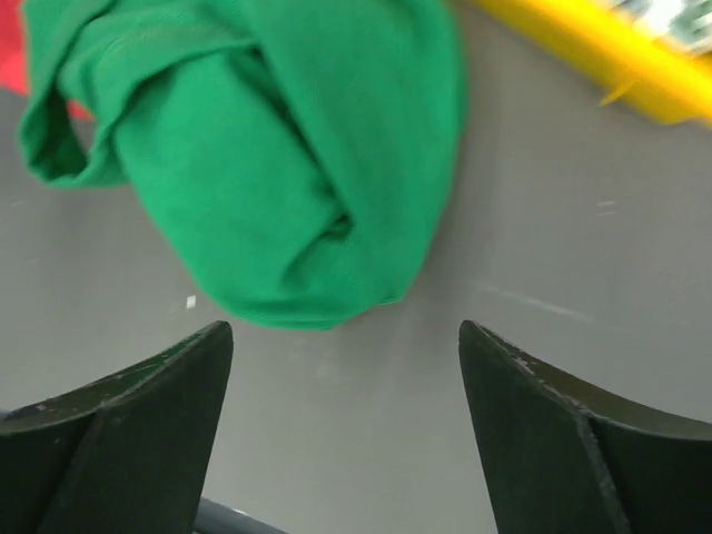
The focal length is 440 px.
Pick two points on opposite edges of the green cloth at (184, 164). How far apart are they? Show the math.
Physical size ≈ 21.4 cm
Edge pixels: (28, 164), (453, 164)
Apparent size = 453 - 28 = 425 px
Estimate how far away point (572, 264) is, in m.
0.231
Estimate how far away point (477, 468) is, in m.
0.244
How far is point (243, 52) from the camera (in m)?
0.186
